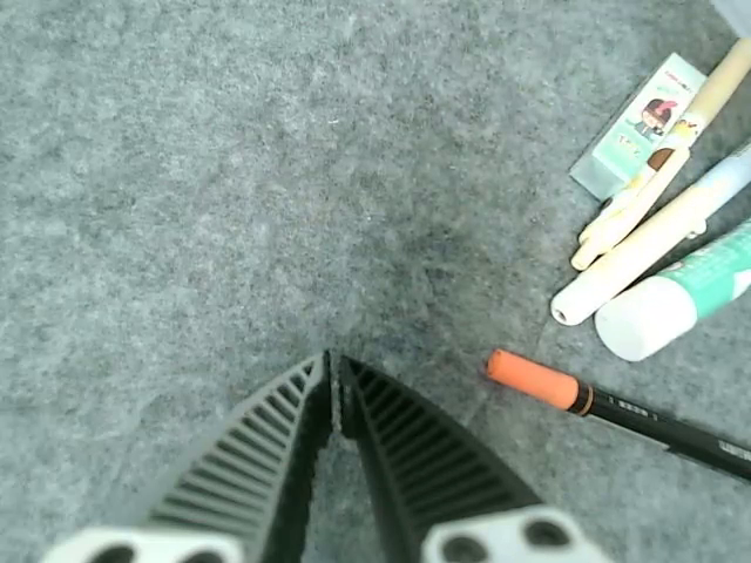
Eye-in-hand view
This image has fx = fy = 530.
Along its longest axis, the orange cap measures 0.027 m.
